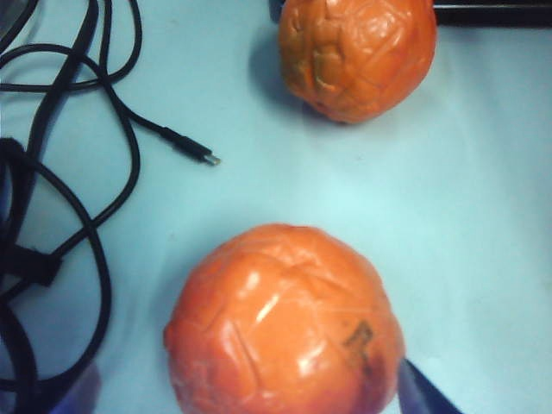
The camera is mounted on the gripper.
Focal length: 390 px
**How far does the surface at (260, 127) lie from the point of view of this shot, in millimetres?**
217 mm.

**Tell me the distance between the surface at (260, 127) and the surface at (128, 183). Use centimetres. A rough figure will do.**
7 cm.

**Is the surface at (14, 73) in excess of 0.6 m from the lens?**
No.

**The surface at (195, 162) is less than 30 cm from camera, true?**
Yes.

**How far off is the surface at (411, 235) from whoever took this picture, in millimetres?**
191 mm.

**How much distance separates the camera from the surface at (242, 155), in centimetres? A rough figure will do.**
21 cm.

